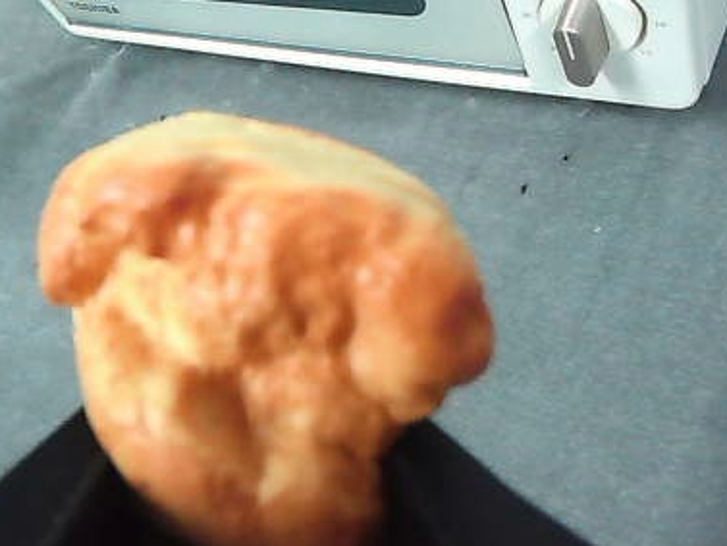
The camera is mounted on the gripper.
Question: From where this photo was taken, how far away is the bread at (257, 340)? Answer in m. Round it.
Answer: 0.08

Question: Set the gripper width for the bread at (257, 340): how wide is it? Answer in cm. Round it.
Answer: 4

